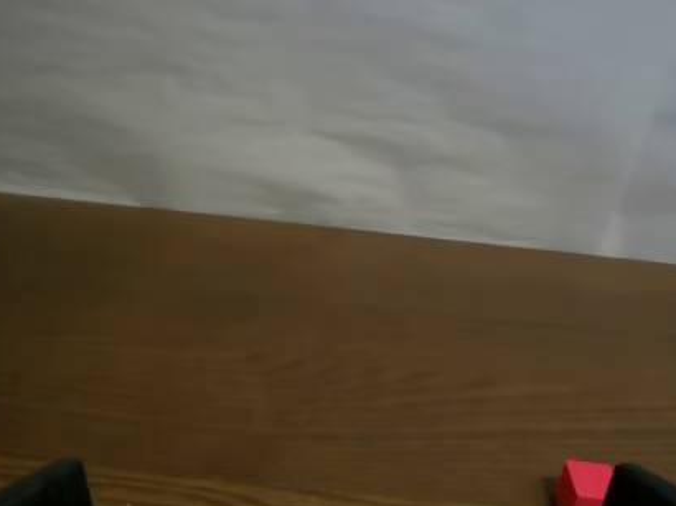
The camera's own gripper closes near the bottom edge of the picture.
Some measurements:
Input: For the next grasp on the pink cube, shift left or shift right?
a: left
b: right
Output: b
Input: How far forward along the gripper's axis does the pink cube sit relative to the gripper's fingertips?
a: 15.6 cm
b: 25.8 cm
Output: a
